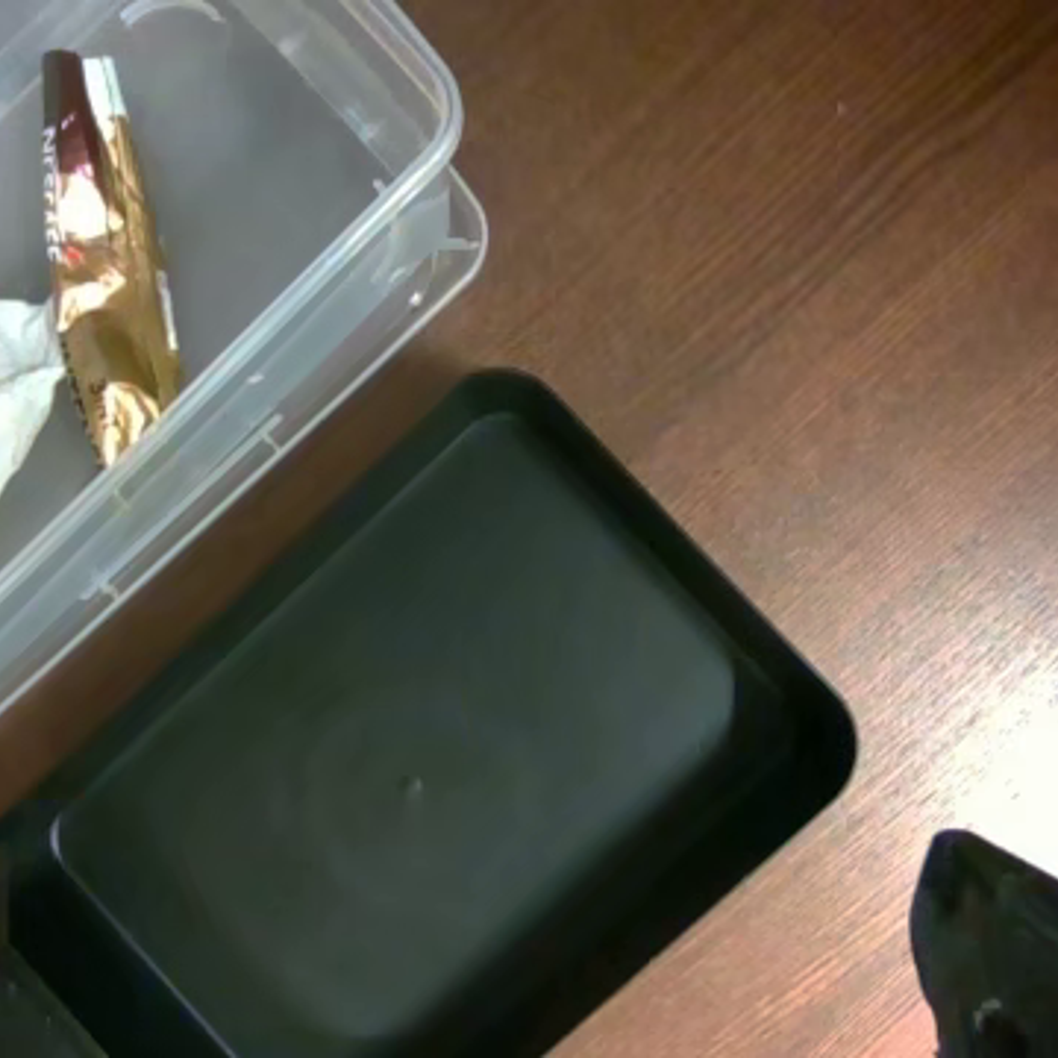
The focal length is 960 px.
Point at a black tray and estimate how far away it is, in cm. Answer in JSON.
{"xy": [492, 739], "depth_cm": 36.0}
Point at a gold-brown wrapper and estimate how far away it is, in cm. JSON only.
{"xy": [119, 339], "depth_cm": 33.6}
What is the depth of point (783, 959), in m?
0.349
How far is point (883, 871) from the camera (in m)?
0.347
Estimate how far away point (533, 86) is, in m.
0.367
